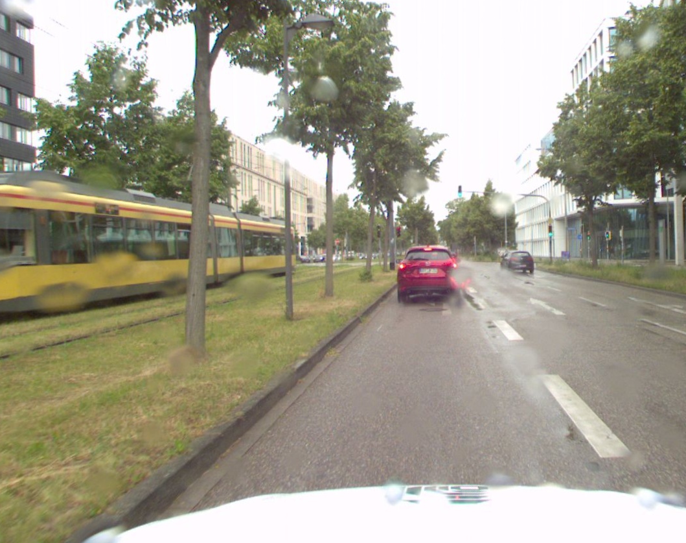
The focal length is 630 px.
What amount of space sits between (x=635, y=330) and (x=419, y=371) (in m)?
5.16

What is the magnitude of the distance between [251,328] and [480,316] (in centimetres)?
529

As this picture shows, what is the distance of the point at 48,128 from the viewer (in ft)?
89.0

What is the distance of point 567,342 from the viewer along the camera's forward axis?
9.70m

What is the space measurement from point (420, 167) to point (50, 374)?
31172mm

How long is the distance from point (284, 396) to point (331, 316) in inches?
219

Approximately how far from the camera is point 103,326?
1331cm

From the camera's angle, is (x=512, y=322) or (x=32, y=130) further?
(x=32, y=130)

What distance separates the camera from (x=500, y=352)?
352 inches

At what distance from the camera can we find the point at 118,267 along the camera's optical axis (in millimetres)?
18632

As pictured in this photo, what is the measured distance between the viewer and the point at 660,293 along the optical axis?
19289mm

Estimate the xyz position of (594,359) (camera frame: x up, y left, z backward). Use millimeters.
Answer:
(-1164, -3418, -8127)

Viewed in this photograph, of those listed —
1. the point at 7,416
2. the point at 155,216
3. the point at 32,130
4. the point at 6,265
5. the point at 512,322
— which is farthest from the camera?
the point at 32,130

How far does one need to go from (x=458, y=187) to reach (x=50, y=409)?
42.7m

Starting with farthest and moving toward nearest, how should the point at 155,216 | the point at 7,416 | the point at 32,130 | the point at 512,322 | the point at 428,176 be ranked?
the point at 428,176
the point at 32,130
the point at 155,216
the point at 512,322
the point at 7,416

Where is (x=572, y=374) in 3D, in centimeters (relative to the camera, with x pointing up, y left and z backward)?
(-120, -274, -715)

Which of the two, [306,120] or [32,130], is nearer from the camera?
[306,120]

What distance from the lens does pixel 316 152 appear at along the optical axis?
17719 millimetres

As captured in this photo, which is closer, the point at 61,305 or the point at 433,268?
the point at 61,305

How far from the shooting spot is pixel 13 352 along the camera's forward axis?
985 cm

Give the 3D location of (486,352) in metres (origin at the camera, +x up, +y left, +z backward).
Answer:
(-1.17, -2.15, -9.06)

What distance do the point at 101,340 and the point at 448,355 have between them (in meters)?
6.13

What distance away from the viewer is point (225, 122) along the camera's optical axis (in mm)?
38060
